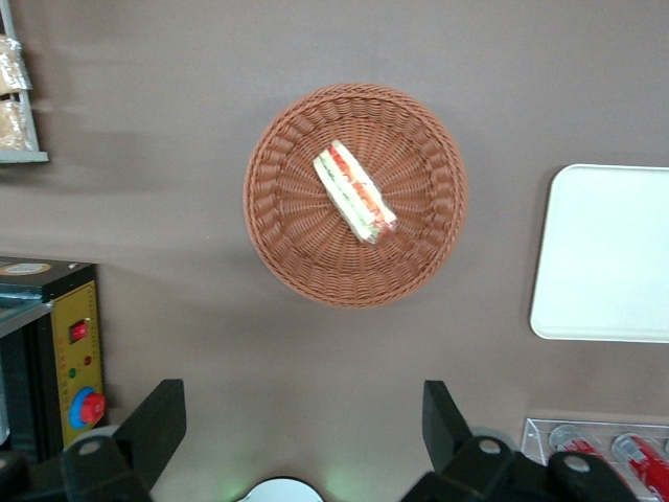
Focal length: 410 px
[request] How much farther into the scene does the spot at pixel (375, 479) lie than the spot at pixel (239, 17), in millimetres?
[reply] ~166 millimeters.
[request] How much farther into the scene does the spot at pixel (276, 480) lie than the spot at pixel (24, 126), in millimetres?
[reply] ~143 millimeters.
[request] How much farther into the scene does the spot at pixel (500, 414) lie than the spot at pixel (459, 26), in millimetres?
[reply] ~135 millimeters.
